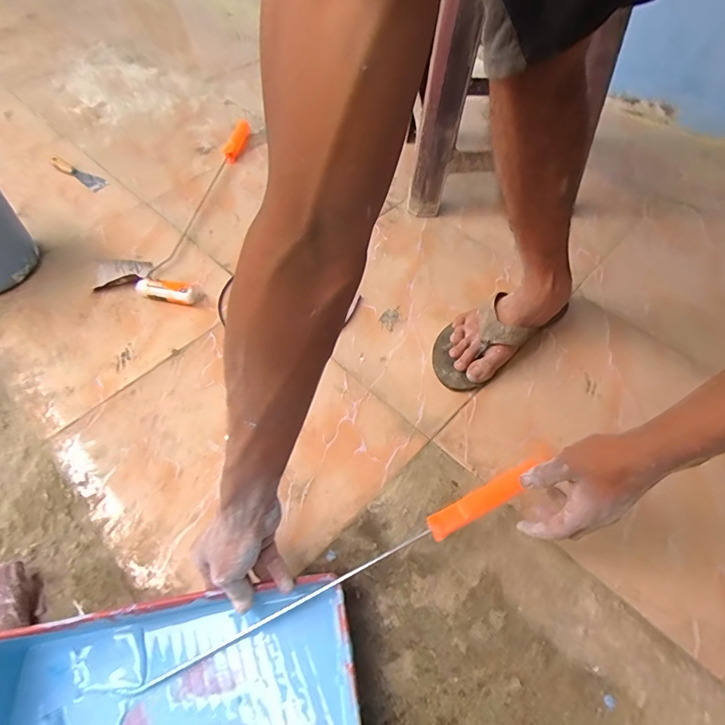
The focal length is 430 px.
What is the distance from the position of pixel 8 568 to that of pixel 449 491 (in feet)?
1.781

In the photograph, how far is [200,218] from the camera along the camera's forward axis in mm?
914

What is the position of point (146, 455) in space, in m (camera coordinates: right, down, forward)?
(-0.310, 0.134, 0.622)

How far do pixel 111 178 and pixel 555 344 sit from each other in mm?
1043

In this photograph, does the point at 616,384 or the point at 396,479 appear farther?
the point at 616,384

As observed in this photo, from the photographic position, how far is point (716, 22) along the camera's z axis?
3.216 ft

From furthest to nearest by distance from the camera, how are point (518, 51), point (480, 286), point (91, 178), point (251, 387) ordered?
point (91, 178) > point (480, 286) > point (518, 51) > point (251, 387)

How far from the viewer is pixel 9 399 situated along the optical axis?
68.5 cm

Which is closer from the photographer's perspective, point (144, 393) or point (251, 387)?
point (251, 387)

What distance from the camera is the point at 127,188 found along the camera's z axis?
100.5 cm

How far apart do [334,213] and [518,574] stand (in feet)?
1.635

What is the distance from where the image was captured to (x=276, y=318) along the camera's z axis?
299 millimetres

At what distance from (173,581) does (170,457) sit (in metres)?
0.166

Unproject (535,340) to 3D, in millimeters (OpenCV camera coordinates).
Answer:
(290, -36, 727)

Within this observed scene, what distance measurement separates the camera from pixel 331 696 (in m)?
0.431

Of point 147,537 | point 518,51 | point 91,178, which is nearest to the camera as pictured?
point 518,51

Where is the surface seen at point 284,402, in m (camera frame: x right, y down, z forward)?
(-0.062, 0.033, 0.348)

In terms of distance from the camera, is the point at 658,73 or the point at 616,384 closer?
the point at 616,384

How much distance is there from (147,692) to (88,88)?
5.208ft

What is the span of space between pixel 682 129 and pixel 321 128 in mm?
1279

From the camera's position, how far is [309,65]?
20.0 centimetres

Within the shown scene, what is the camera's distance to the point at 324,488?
59.1cm

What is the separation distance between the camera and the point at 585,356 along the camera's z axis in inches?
27.87
